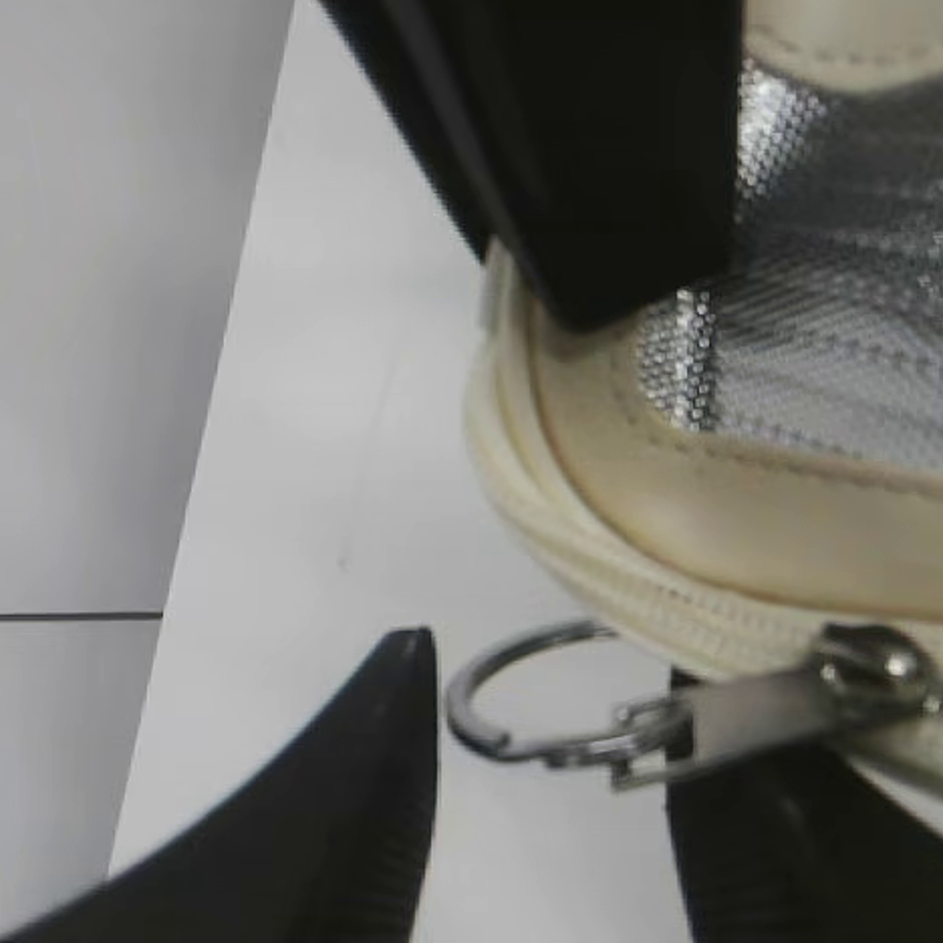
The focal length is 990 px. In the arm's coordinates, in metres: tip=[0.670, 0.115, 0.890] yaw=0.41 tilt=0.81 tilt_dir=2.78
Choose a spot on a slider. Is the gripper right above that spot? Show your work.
Slider: pixel (873, 671)
Where the gripper would land: (887, 663)
Offset right in the image ≈ 0.042 m
Offset up in the image ≈ 0.009 m
Image right, in the arm's axes = (cos(yaw), sin(yaw)) = (cos(0.41), sin(0.41)) = (0.917, 0.399)
Image up, in the arm's axes = (-sin(yaw), cos(yaw)) = (-0.399, 0.917)
Move = offset right × image right + offset up × image up = 0.042 × (0.917, 0.399) + 0.009 × (-0.399, 0.917) = (0.035, 0.025) m
New position = tip + move = (0.670, 0.115) + (0.035, 0.025) = (0.705, 0.140) m
Length of the move = √(0.035² + 0.025²) = 0.043 m
Lined up (within 0.02 m)? 0.043 ≥ 0.02, so no
